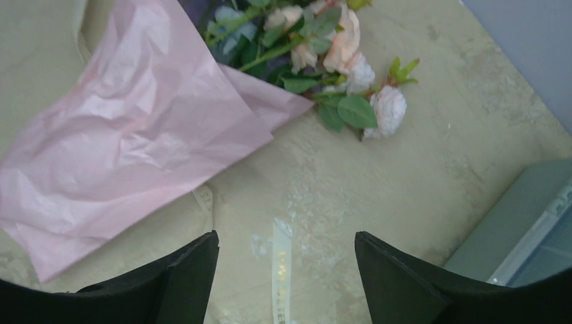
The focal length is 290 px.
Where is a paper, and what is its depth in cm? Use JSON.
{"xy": [154, 124], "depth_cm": 28.3}
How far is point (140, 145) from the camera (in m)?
0.29
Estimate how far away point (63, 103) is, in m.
0.29
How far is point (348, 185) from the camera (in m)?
0.40
